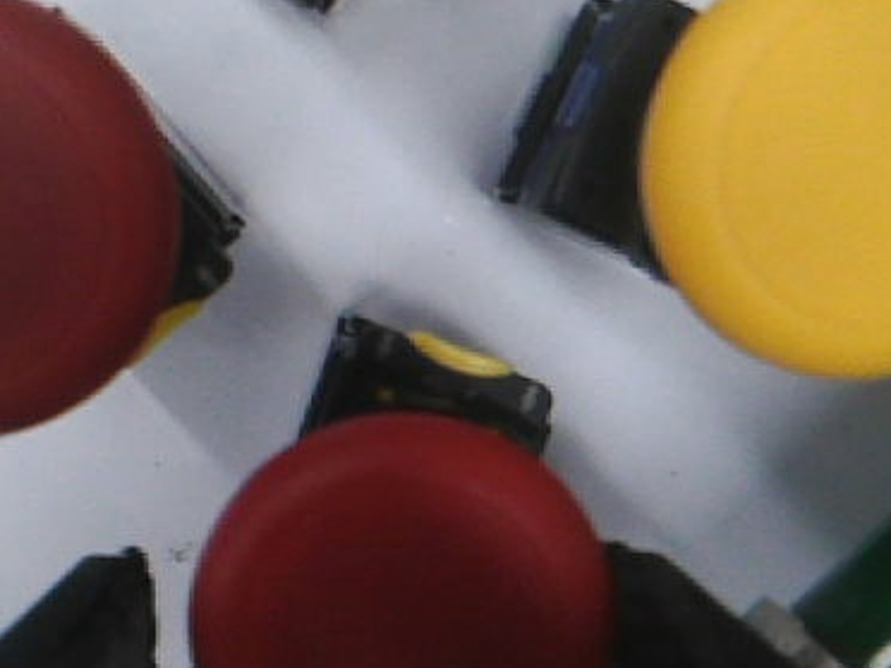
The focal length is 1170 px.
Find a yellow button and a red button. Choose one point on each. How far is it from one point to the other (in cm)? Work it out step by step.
Yellow button: at (863, 147), depth ≈ 10.0 cm
Red button: at (398, 616), depth ≈ 10.5 cm
Difference in the image plane ≈ 5.6 cm
Depth difference = 10.5 - 10.0 = 0.5 cm
Distance = sqrt(difference in the image plane^2 + depth difference^2) = sqrt(5.6^2 + 0.5^2) = 5.6 cm
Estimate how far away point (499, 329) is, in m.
0.179
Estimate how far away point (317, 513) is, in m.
0.105
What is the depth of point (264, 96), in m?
0.170
